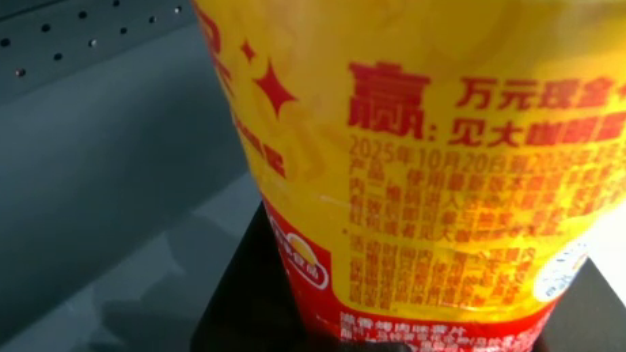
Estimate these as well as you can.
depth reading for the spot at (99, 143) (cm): 29.6
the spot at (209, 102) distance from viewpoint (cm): 33.4
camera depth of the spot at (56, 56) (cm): 31.5
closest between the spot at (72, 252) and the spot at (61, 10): spot at (72, 252)
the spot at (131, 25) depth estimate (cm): 33.9
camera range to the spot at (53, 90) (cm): 31.7
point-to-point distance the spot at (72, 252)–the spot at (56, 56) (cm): 14.5
